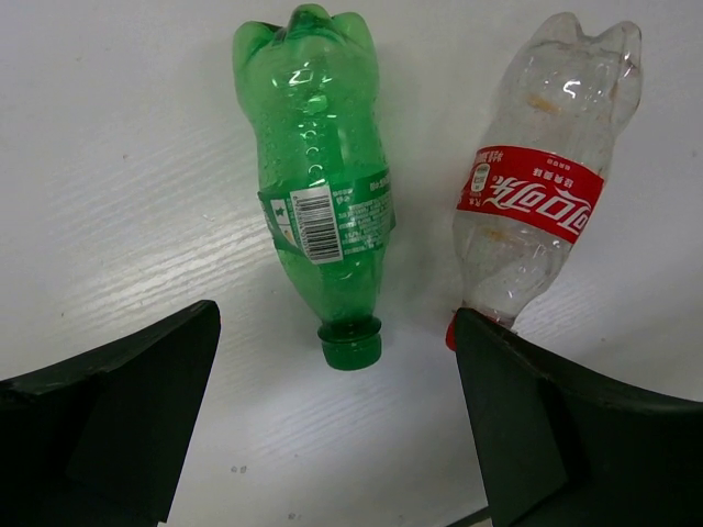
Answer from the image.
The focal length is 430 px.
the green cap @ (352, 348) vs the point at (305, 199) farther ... green cap @ (352, 348)
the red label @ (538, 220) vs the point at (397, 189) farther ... point at (397, 189)
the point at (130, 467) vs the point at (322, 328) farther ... point at (322, 328)
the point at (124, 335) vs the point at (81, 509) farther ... point at (124, 335)
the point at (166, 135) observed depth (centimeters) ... 22
